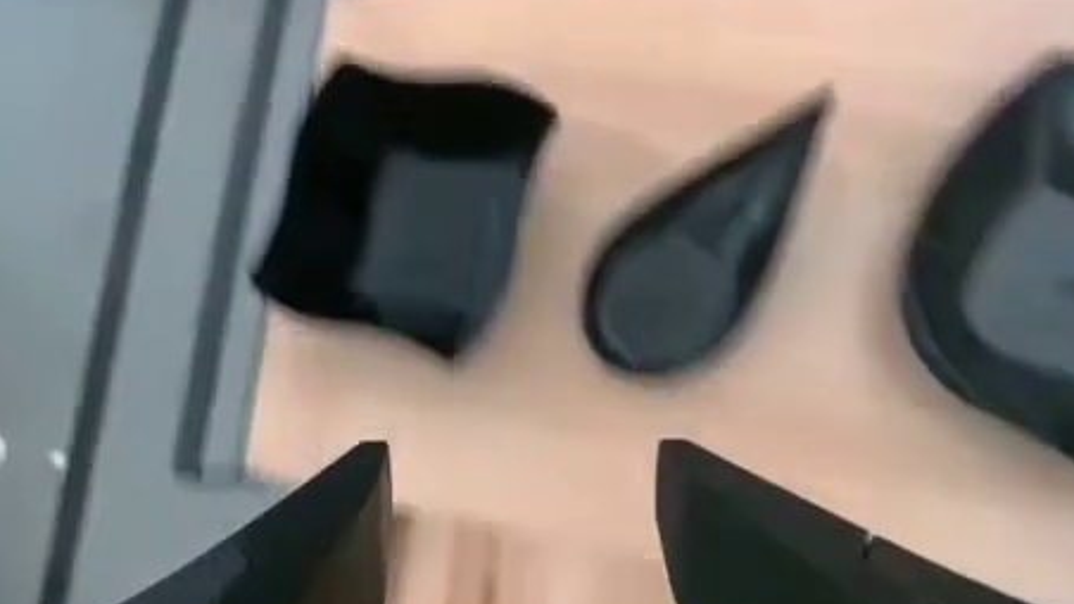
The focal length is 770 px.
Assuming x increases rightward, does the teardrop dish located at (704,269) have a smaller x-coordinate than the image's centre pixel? No
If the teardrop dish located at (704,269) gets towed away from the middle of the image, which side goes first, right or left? Right
